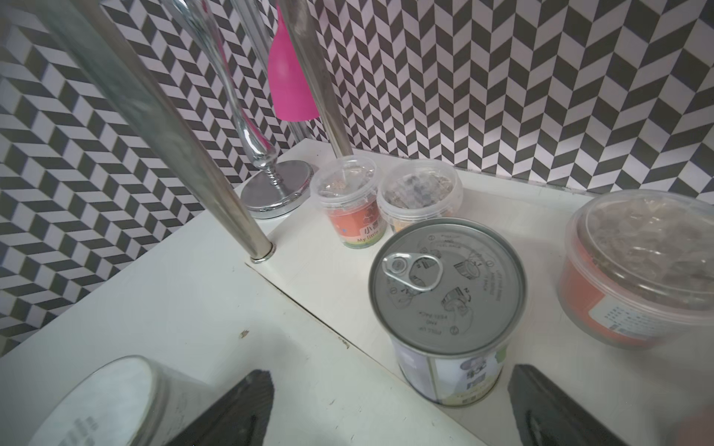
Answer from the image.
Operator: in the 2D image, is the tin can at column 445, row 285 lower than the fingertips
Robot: No.
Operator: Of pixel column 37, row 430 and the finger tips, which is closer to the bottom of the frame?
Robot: Pixel column 37, row 430 is nearer the bottom of the frame than the finger tips.
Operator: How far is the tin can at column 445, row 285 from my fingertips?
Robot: My estimate: 5.3cm.
